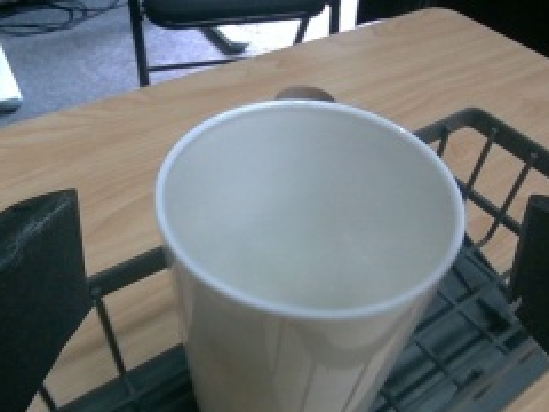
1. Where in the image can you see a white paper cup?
column 312, row 271
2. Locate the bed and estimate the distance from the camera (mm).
No bed in view
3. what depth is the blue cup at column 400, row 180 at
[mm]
Not in this picture
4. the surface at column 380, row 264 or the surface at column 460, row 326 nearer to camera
The surface at column 380, row 264
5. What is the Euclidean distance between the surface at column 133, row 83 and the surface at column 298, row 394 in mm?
1499 mm
